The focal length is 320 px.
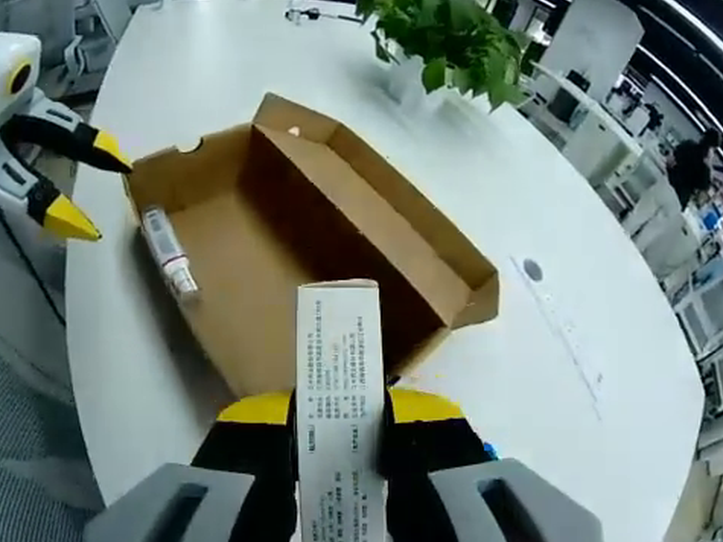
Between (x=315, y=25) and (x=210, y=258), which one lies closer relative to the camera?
(x=210, y=258)

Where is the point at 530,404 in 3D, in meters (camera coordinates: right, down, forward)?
(0.204, 0.161, 0.323)

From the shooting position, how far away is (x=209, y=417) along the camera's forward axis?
22.8 cm

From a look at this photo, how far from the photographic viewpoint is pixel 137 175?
0.803 feet

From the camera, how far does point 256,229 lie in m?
0.343

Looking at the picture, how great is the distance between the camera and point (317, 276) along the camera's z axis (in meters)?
0.333

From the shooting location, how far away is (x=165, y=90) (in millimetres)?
448

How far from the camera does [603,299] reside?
48.1 centimetres

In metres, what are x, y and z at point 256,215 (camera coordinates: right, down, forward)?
(-0.121, -0.064, 0.353)

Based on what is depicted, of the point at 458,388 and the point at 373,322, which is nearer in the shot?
the point at 373,322

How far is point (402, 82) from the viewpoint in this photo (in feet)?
1.917

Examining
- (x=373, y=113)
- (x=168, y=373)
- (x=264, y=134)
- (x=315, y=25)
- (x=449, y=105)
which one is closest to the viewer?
(x=168, y=373)

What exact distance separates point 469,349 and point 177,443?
1.013 ft

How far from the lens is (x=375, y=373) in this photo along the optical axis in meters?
0.096

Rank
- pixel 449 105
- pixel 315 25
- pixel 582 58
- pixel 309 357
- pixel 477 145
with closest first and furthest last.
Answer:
1. pixel 309 357
2. pixel 477 145
3. pixel 449 105
4. pixel 315 25
5. pixel 582 58

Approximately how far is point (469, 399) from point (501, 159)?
528mm

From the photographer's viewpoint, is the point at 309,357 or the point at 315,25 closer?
the point at 309,357

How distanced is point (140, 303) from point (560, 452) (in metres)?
0.505

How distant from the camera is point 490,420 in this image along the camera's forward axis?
300 mm

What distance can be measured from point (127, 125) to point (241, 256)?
33.4 centimetres

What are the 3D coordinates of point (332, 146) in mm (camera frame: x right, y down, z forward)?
(-39, -175, 428)

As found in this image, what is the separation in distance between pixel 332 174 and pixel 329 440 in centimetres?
33.1

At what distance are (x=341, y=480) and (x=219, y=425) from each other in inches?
1.59
